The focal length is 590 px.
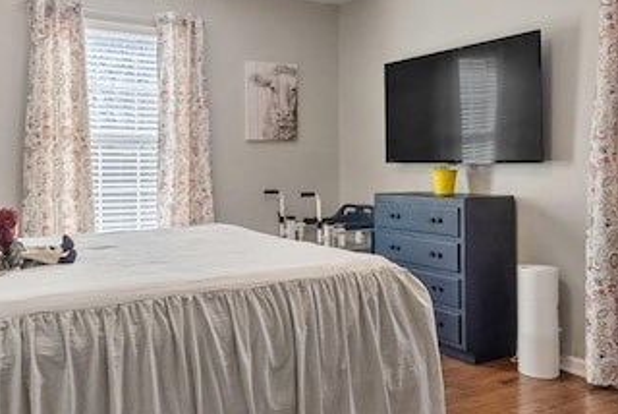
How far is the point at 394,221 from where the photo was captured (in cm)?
401

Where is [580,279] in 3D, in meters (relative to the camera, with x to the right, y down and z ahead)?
(1.50, 0.40, 3.45)

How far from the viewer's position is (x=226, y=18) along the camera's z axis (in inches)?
178

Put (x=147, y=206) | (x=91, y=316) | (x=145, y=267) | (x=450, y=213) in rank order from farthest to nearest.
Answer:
(x=147, y=206) → (x=450, y=213) → (x=145, y=267) → (x=91, y=316)

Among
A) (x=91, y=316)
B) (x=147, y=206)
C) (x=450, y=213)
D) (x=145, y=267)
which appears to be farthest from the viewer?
(x=147, y=206)

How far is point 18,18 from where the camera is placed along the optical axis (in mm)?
3634

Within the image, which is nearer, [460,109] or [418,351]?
[418,351]

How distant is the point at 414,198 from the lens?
3829 millimetres

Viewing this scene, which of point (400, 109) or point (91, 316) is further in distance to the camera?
point (400, 109)

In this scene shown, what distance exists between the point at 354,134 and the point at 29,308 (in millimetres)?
3780

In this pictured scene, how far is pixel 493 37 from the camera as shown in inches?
151

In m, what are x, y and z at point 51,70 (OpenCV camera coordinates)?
(-1.71, -0.90, 3.69)

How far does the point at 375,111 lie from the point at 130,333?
3511 mm

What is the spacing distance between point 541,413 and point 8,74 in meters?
3.62

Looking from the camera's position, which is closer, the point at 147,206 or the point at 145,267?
the point at 145,267

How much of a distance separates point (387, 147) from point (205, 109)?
142 centimetres

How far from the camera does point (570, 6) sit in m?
3.39

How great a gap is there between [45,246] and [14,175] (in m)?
1.51

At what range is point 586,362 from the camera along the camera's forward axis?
10.8 ft

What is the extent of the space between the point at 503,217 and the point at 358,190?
1.57 meters

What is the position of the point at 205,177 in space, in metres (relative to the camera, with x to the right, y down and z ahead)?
(-0.79, -0.23, 4.35)

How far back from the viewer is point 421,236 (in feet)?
12.5

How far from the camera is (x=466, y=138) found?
12.8ft
